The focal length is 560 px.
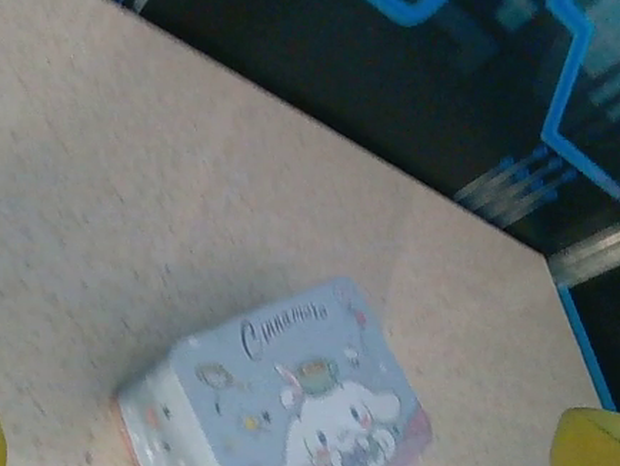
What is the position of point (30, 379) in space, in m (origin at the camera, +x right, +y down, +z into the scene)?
(-0.155, 0.081, 0.297)

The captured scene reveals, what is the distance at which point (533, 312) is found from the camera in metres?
0.796

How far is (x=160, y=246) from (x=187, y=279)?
0.032 meters

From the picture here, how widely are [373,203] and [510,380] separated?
10.11 inches

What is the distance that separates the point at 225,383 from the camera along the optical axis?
290mm

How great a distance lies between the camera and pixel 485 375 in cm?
62.3

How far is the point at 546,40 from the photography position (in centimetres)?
61.8

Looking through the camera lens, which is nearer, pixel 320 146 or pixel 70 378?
pixel 70 378

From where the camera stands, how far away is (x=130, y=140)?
440 millimetres

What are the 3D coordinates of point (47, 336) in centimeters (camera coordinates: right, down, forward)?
(-15.4, 6.1, 31.5)

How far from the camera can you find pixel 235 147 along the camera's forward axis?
0.528m

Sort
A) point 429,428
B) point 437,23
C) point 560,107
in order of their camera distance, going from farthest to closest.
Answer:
1. point 560,107
2. point 437,23
3. point 429,428

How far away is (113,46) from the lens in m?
0.484

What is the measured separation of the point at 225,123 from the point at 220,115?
12 millimetres

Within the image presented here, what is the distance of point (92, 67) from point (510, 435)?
54.5 cm

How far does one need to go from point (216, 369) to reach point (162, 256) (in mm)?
138

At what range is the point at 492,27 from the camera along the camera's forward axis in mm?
600

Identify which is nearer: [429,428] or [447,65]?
[429,428]

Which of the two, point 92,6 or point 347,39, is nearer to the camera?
point 92,6

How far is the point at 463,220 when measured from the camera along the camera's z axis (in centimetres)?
79.7

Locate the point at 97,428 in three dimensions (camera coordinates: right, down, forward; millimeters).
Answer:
(-121, 112, 309)

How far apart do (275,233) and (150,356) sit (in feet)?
0.600

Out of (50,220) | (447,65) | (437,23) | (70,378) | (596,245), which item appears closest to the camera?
(70,378)
